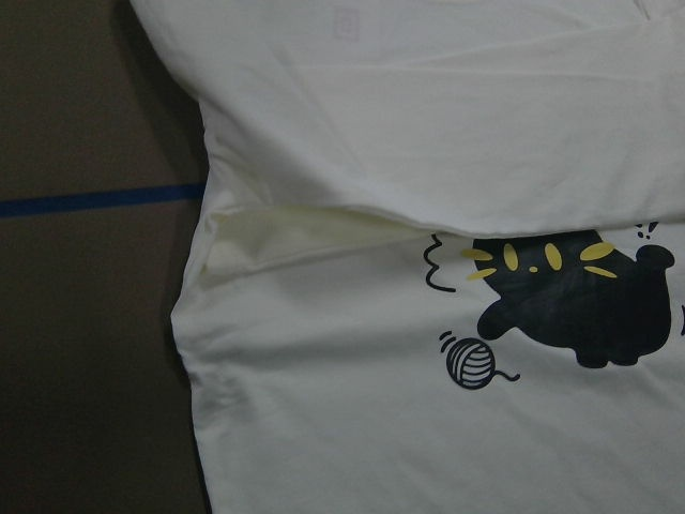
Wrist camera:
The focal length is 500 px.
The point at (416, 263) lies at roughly 30 cm from the camera.
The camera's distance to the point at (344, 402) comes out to 27 cm.
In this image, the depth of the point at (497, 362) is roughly 30 cm.
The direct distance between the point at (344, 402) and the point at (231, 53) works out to 23 cm.
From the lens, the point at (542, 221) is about 33 cm away.
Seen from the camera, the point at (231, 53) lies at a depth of 32 cm.
